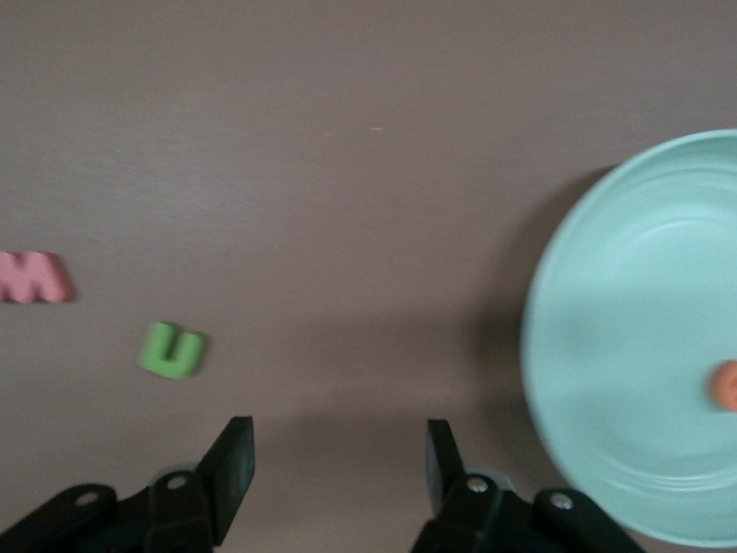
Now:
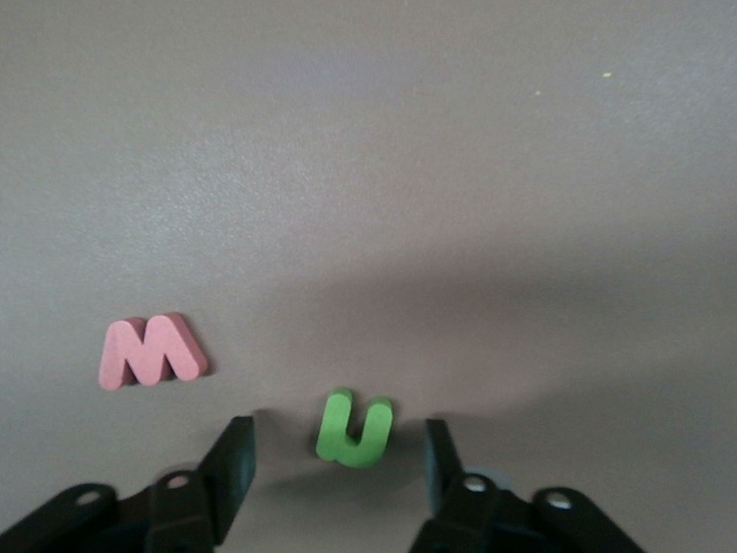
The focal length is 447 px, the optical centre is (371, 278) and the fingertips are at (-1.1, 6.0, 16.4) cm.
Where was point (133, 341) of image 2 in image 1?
[10, 268]
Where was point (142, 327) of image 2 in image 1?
[19, 259]
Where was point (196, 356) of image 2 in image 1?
[62, 286]
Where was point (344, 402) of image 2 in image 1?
[167, 331]
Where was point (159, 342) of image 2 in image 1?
[32, 271]
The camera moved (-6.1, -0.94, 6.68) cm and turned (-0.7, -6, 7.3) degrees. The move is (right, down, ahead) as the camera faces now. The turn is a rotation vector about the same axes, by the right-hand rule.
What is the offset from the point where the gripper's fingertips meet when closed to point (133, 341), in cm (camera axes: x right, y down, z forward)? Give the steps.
Same point in image 1: (10, 268)
Lens distortion: too large to triangulate
Depth ≈ 15.3 cm
Right of the camera = (x - centre x) · depth / focal length = (133 - 371) · 15.3 / 447 = -8.1 cm
Down from the camera = (y - centre y) · depth / focal length = (341 - 278) · 15.3 / 447 = 2.2 cm
Offset = (right, down, depth) - fingertips = (-8.1, 2.2, 15.3) - (-1.1, 6.0, 16.4) = (-7.0, -3.8, -1.1) cm
Between the fingers? no
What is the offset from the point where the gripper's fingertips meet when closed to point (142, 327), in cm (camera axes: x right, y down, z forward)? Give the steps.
Same point in image 1: (19, 259)
Lens distortion: too large to triangulate
Depth ≈ 15.6 cm
Right of the camera = (x - centre x) · depth / focal length = (142 - 371) · 15.6 / 447 = -8.0 cm
Down from the camera = (y - centre y) · depth / focal length = (327 - 278) · 15.6 / 447 = 1.7 cm
Offset = (right, down, depth) - fingertips = (-8.0, 1.7, 15.6) - (-1.1, 6.0, 16.4) = (-6.9, -4.3, -0.8) cm
Between the fingers? no
